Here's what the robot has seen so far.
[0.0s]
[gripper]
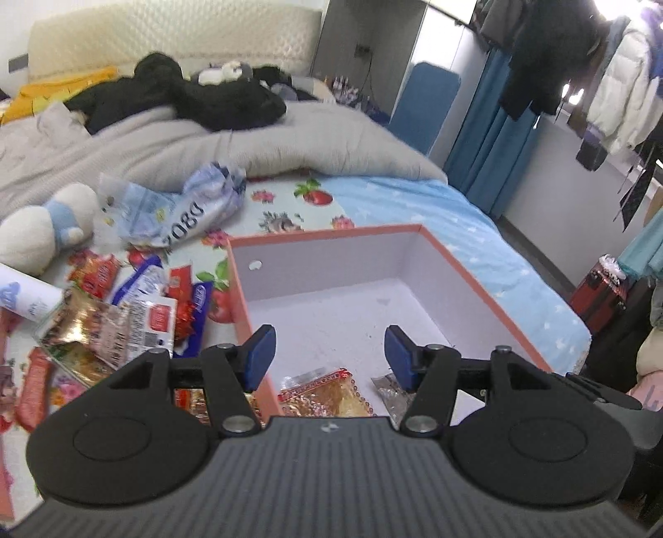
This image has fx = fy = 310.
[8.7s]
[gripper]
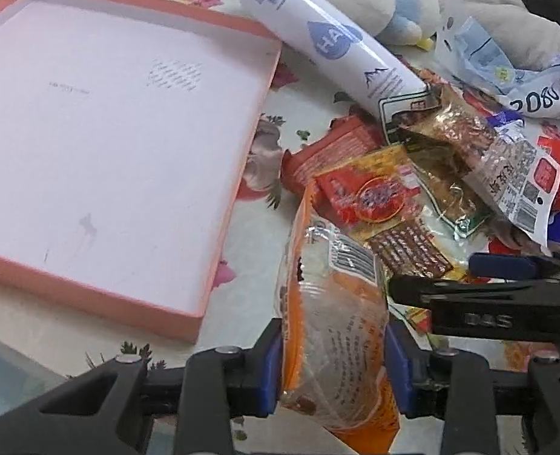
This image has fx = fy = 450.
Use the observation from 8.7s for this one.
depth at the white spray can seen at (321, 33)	0.384 meters
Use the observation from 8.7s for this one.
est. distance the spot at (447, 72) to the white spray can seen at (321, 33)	0.239 meters
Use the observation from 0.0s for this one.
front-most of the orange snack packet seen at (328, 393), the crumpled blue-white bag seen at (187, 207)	the orange snack packet
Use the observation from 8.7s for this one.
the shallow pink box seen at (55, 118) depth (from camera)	0.320 meters
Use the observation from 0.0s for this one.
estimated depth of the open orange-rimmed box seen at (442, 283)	0.448 meters
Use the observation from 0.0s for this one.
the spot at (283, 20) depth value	1.408 meters
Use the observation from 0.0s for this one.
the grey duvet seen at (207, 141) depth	0.611 meters
